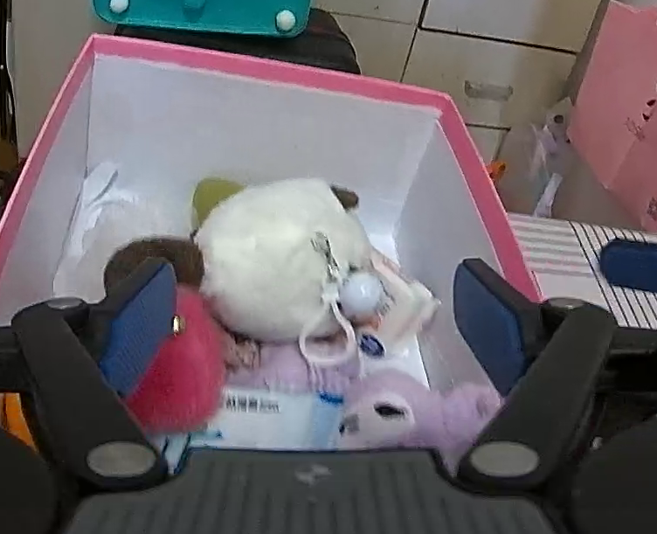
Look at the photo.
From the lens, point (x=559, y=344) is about 9.4 centimetres away.
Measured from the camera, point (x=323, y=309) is 28.0 centimetres away.
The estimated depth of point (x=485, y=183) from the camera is 30.5 centimetres.
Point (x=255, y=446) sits 25.2 centimetres from the camera.
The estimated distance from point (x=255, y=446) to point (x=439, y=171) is 18.6 centimetres.
